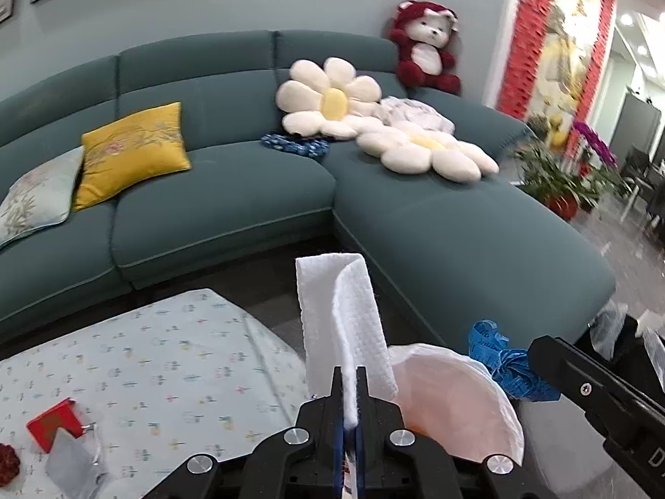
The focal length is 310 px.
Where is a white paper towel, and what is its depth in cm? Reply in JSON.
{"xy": [336, 295], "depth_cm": 15.2}
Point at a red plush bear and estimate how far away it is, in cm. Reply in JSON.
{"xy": [423, 28], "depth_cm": 120.7}
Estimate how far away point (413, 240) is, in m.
0.723
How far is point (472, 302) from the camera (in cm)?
60.6
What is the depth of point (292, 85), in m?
1.100
